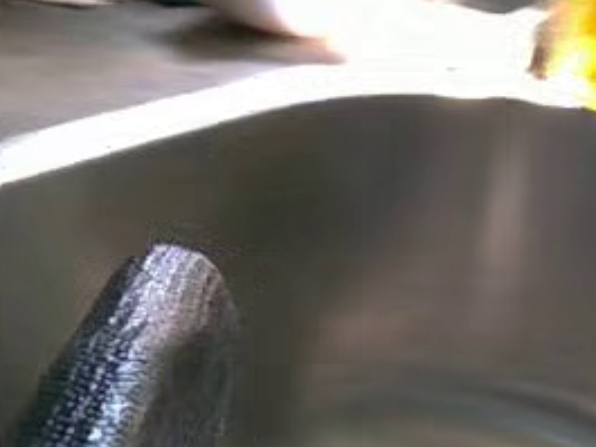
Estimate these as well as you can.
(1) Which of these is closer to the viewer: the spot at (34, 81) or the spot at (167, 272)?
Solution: The spot at (167, 272)
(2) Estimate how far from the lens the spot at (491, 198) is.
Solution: Approx. 0.457 m
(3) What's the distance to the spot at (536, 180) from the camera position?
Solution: Approx. 0.453 m
